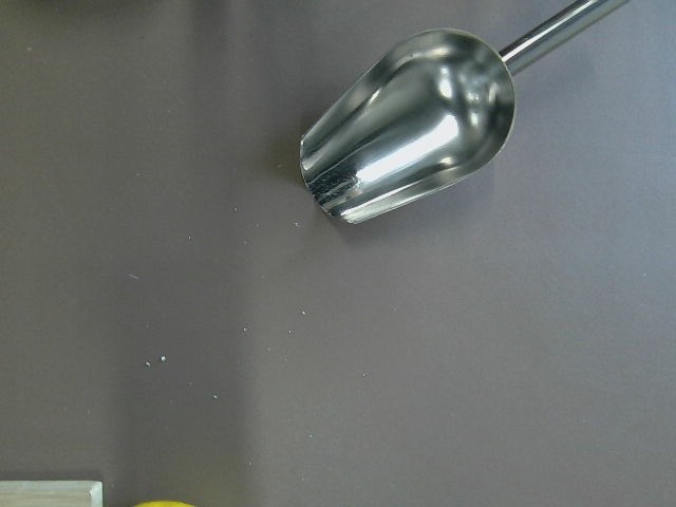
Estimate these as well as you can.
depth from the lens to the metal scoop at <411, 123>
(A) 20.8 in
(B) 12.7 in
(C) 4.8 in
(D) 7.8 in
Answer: (B)
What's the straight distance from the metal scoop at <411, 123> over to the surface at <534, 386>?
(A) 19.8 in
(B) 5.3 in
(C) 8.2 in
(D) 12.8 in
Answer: (C)
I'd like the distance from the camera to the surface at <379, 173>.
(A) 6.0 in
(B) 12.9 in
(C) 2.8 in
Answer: (B)
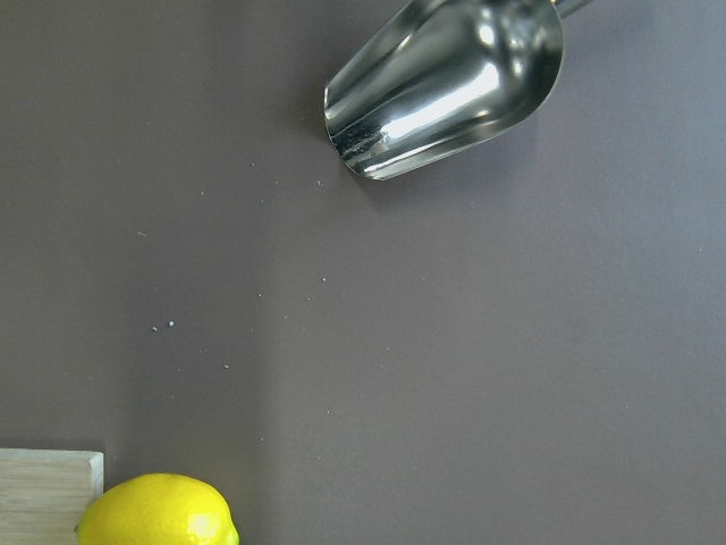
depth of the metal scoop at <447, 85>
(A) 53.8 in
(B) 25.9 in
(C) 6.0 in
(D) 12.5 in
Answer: (D)
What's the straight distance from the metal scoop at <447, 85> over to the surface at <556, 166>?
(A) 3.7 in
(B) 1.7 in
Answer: (A)
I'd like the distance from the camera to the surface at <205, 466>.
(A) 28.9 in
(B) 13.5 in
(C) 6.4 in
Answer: (B)
